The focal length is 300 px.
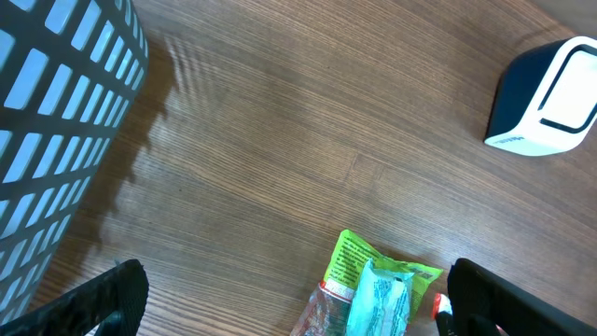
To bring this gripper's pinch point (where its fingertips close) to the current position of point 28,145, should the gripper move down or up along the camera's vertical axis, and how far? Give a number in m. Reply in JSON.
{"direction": "up", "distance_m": 0.046}

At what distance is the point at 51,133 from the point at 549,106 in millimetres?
442

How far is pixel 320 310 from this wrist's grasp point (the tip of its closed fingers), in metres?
0.268

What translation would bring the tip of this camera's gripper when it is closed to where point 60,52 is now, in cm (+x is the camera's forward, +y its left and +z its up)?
(5.5, 12.0, 9.2)

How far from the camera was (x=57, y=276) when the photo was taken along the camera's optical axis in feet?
0.986

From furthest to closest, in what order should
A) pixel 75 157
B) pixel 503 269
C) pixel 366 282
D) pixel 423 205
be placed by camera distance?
pixel 503 269 → pixel 423 205 → pixel 366 282 → pixel 75 157

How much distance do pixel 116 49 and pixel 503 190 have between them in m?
0.454

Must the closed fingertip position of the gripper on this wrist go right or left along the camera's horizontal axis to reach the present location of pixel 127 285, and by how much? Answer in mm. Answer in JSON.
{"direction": "left", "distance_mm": 48}

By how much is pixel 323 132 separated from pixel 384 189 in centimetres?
10.3

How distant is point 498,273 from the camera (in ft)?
1.317

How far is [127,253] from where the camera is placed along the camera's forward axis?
0.312 meters

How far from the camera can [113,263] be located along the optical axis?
310mm

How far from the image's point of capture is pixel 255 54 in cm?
32.9

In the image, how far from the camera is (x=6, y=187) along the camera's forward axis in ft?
0.527

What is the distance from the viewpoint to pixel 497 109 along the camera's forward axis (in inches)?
14.73

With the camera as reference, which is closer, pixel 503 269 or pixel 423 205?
pixel 423 205

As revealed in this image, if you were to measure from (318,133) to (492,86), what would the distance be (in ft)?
0.790

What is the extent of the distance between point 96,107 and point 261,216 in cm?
18.5

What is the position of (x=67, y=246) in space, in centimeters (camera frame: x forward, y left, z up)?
(30.1, 23.4, -7.8)

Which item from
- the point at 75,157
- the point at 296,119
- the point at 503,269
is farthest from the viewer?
the point at 503,269

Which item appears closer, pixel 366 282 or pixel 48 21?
pixel 48 21

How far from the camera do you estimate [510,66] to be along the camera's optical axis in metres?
0.371

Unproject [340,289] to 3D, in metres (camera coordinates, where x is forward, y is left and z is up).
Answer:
(0.329, -0.044, -0.131)

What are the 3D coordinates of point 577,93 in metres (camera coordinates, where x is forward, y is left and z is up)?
(0.319, -0.296, 0.080)

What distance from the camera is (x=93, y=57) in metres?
0.184

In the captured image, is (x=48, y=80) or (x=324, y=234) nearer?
(x=48, y=80)

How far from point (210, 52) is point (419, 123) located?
0.838 ft
